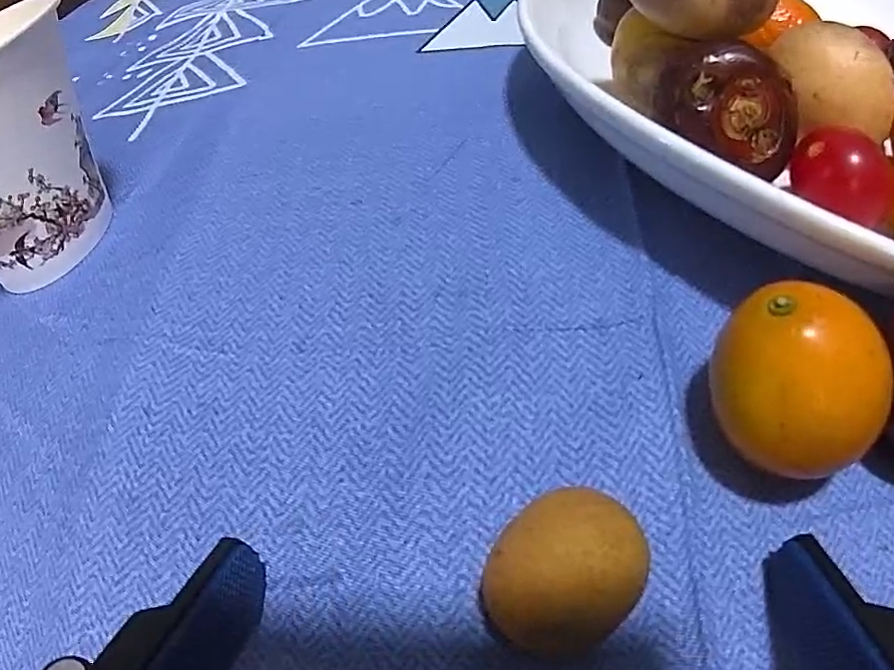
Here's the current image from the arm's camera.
- Would a ruler show the small tan round fruit at pixel (570, 563) as wider than 5 cm? True or false?
- false
- How far off is the paper cup from whoever took this picture? No need to be exact. Tell me briefly.
- Approximately 14 cm.
